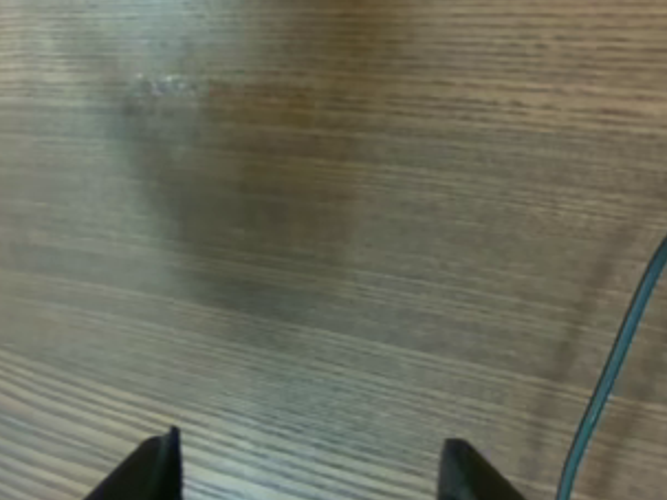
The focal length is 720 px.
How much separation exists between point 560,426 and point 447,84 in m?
0.12

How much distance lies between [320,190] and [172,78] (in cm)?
8.1

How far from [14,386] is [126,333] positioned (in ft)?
0.26

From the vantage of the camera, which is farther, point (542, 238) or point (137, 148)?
point (137, 148)

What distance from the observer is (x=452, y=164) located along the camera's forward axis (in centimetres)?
24.5

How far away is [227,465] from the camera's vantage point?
0.978ft

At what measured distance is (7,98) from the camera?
0.33 meters

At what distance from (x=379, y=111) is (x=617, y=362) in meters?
0.11

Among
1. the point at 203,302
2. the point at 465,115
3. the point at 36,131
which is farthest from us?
the point at 36,131

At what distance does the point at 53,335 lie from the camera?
0.33m

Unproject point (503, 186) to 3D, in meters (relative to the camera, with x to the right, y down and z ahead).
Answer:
(0.056, -0.022, 0.239)

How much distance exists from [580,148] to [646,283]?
46 mm

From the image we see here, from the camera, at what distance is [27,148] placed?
1.066ft

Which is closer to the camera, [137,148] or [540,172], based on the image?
[540,172]

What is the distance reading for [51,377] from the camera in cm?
33.5

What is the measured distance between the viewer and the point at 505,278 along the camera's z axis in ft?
0.80

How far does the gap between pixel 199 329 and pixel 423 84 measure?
0.442ft

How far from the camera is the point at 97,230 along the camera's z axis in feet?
1.02

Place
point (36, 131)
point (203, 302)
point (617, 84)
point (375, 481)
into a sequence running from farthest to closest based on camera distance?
point (36, 131), point (203, 302), point (375, 481), point (617, 84)

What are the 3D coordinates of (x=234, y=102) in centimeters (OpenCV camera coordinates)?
(-3.9, -5.8, 27.7)

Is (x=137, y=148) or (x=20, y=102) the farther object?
(x=20, y=102)

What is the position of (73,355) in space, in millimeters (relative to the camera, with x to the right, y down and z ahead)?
(-120, 48, 327)

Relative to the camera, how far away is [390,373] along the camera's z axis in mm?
263
